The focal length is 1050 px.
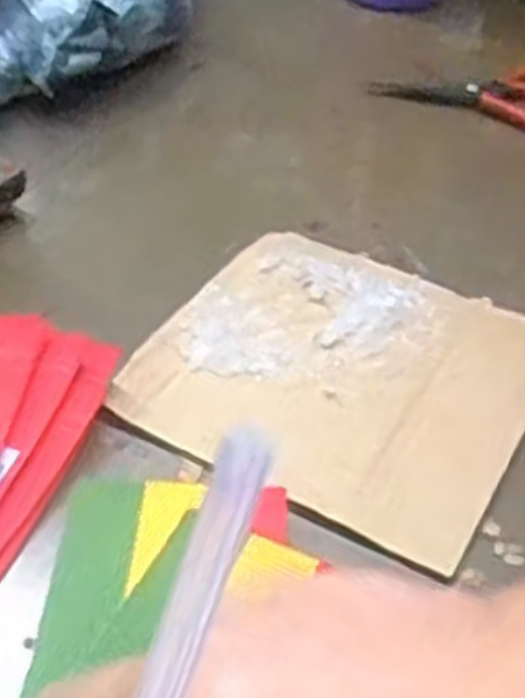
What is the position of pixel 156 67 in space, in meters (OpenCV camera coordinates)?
(-0.071, -0.188, 0.689)

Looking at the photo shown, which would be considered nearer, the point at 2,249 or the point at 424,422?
the point at 424,422

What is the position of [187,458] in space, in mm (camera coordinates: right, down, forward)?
(-30, 43, 418)

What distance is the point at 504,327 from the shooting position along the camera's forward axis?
49.2 centimetres

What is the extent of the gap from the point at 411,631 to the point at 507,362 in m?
0.269

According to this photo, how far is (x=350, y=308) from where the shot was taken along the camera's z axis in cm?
48.9

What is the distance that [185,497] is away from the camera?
15.60 inches

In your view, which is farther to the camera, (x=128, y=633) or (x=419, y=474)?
(x=419, y=474)

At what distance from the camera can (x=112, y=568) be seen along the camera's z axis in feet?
1.240

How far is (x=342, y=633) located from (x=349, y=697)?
0.018 metres

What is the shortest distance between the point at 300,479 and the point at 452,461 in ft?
0.210

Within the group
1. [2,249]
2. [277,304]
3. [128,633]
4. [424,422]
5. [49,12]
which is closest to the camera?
[128,633]

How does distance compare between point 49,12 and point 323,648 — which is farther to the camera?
point 49,12

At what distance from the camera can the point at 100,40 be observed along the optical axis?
2.016ft

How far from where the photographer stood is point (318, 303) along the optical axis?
1.616ft

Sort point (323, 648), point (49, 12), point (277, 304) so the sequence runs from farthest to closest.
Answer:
1. point (49, 12)
2. point (277, 304)
3. point (323, 648)

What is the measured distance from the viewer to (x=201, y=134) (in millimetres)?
720

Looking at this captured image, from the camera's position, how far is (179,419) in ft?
1.405

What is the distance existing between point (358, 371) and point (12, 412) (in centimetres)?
15.1

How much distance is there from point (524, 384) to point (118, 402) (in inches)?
7.06

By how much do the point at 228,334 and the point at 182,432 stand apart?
0.062 metres

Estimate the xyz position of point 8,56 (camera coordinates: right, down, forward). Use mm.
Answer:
(-148, -171, 604)

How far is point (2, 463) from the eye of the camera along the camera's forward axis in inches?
15.29
